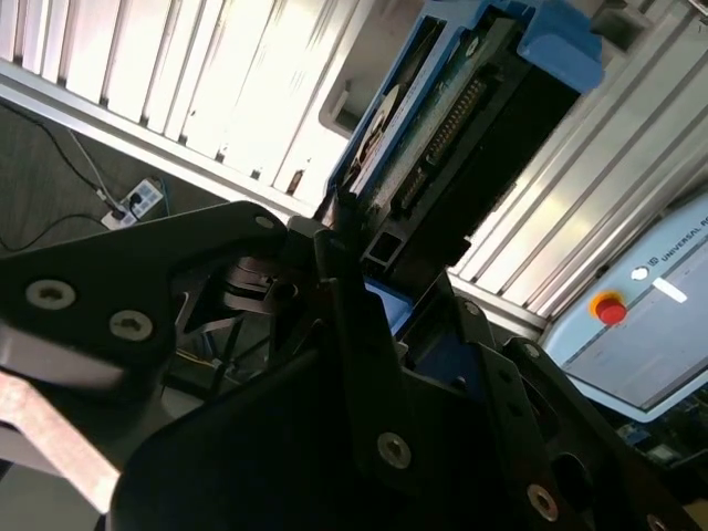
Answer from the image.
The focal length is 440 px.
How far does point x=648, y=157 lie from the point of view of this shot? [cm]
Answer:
44.4
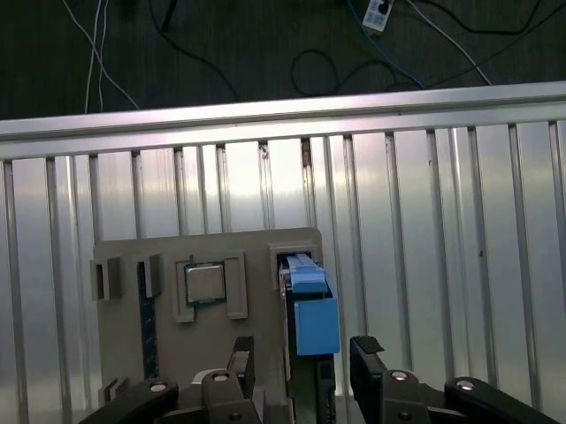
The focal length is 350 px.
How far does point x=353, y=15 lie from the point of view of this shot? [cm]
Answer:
117.9
